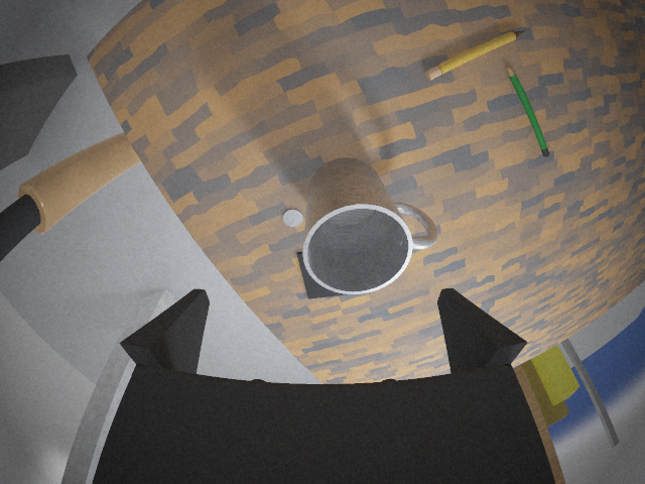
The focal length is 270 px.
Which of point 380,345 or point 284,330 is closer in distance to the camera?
point 284,330

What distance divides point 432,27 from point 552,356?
259.1cm

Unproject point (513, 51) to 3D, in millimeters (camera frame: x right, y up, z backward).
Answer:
(191, 190, -169)

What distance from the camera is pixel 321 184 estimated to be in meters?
0.206

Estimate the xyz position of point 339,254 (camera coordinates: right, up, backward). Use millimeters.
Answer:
(15, -11, -233)

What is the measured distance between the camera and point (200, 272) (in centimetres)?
130.2

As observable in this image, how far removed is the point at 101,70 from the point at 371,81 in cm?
28.0

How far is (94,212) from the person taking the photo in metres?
1.074

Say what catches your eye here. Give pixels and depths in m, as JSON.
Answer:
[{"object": "mug", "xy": [358, 235], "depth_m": 0.258}, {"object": "pen", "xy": [472, 53], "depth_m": 0.171}, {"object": "coin", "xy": [292, 218], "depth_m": 0.274}]

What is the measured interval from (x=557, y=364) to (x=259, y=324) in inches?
95.31

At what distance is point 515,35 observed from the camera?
152mm

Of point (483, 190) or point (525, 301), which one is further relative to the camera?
point (525, 301)

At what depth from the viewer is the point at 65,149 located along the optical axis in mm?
860

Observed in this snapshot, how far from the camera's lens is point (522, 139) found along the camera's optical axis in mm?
221

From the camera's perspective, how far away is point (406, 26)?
17.0 cm

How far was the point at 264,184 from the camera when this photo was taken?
0.254 meters

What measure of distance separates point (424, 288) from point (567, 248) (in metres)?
0.274

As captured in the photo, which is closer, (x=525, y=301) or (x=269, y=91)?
(x=269, y=91)
